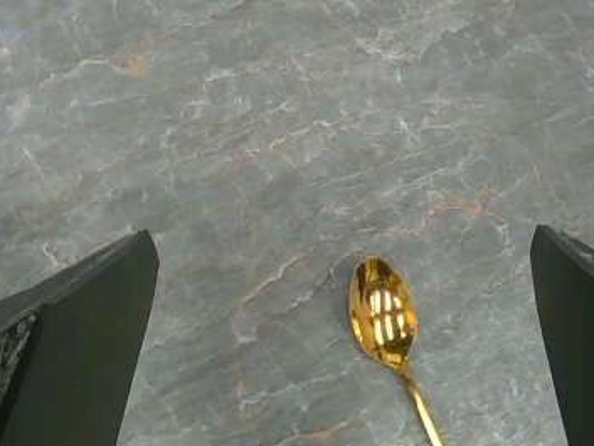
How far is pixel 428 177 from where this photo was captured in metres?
0.46

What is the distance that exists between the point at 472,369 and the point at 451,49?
0.797ft

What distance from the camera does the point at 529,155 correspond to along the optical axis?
0.48 m

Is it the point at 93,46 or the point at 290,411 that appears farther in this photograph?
the point at 93,46

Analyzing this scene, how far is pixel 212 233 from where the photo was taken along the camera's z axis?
0.42 metres

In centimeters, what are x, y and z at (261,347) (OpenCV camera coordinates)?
(-2.0, 7.3, 40.3)

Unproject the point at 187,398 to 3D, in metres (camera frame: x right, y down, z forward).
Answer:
(-0.061, 0.098, 0.387)

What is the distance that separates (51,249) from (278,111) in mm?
170

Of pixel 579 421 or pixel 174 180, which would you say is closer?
pixel 579 421

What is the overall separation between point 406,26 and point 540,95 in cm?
12.0

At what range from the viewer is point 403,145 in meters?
0.47

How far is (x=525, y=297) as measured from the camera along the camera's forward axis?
443 mm

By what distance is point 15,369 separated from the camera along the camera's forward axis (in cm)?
9.3

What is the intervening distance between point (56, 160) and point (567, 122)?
1.220 feet

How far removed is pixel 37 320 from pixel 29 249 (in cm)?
32.1

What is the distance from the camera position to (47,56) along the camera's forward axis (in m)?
0.44

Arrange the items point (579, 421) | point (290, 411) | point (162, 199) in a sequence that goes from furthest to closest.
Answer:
point (162, 199) > point (290, 411) > point (579, 421)

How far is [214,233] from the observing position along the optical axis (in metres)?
0.42

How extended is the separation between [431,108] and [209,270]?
0.20 m

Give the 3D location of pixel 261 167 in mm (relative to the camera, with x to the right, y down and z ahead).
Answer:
(-23, -37, 441)

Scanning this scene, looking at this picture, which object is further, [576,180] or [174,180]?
[576,180]

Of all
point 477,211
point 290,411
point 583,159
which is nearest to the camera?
point 290,411

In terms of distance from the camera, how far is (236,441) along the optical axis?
383 mm
